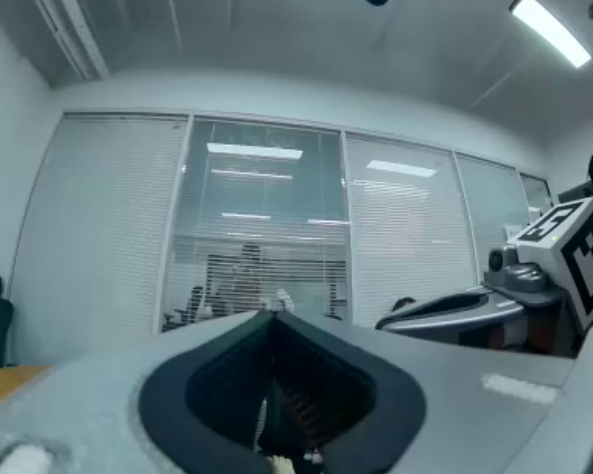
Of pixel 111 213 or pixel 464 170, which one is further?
pixel 464 170

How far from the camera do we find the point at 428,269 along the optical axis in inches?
61.47

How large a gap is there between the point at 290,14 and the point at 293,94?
2.936 ft

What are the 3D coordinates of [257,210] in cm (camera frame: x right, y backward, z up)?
(-23.0, -137.5, 15.6)

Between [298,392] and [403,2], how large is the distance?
263.8 cm

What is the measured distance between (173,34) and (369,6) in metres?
1.781

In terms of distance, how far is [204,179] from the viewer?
1332 mm

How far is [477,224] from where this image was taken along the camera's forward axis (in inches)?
68.71

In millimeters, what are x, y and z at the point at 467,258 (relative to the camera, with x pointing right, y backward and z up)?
(1328, -1664, -205)

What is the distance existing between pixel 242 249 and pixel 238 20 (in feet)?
6.770

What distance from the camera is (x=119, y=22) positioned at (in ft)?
4.045

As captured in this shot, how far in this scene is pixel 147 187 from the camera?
4.066 ft

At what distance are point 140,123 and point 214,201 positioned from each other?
805mm

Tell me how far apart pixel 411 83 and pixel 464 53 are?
860 mm

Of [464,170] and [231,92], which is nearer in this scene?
[231,92]

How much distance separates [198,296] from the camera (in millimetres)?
1227

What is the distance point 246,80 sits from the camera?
1496 mm

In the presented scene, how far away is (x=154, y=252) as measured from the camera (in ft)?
3.937

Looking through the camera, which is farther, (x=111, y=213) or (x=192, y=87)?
(x=192, y=87)

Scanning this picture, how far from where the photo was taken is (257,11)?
148.2 centimetres

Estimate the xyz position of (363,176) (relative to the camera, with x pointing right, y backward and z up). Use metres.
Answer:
(0.468, -1.568, 0.409)
